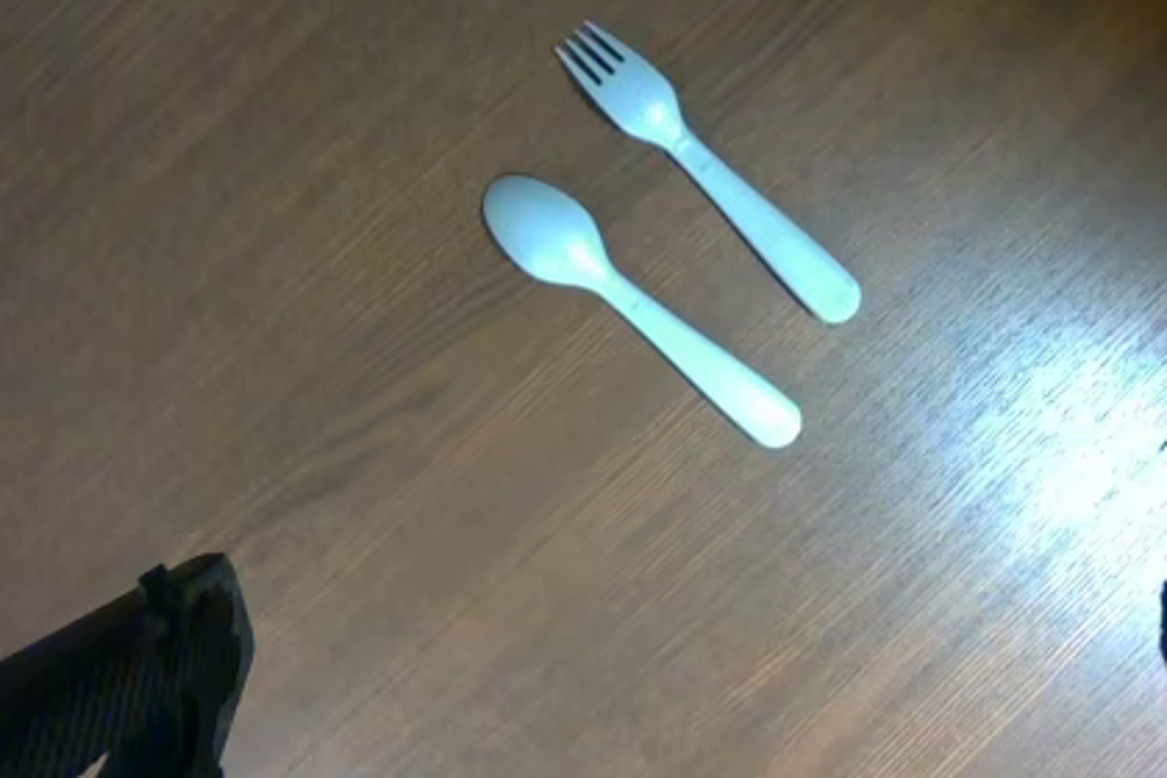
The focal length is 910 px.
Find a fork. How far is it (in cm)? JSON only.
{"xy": [612, 70], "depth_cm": 35.3}
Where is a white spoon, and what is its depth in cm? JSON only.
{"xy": [543, 226], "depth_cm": 35.3}
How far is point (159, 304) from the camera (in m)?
0.348
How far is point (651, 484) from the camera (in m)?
0.377
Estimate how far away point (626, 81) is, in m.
0.351
